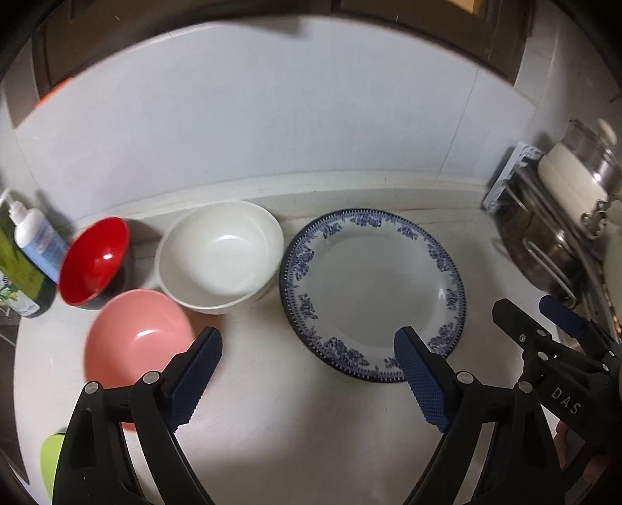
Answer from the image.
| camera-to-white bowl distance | 26 cm |
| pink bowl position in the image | [136, 342] |
